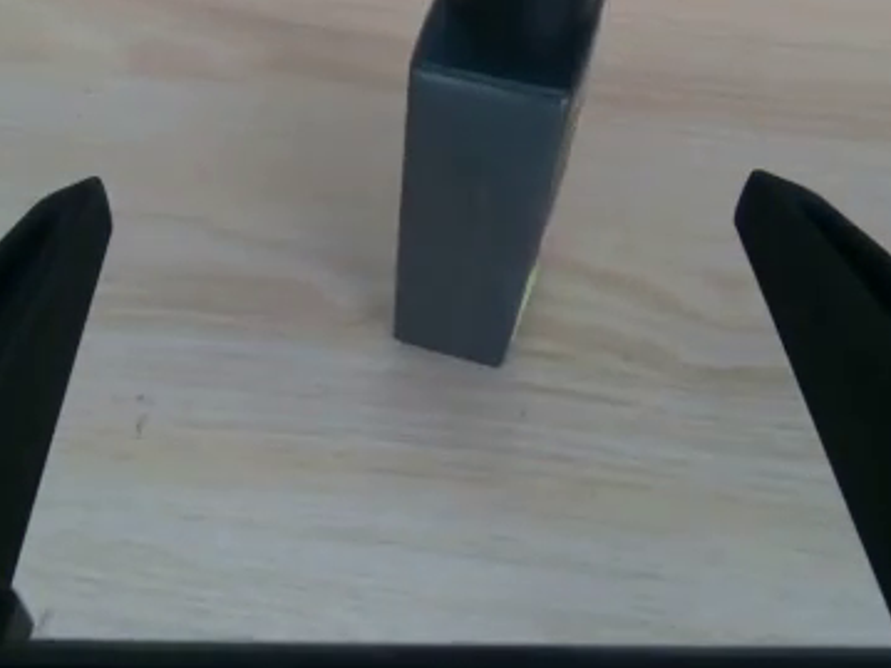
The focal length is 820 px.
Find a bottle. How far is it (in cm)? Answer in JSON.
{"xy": [502, 137], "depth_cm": 16.2}
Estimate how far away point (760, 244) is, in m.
0.116
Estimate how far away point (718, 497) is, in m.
0.193
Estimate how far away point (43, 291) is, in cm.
9.3
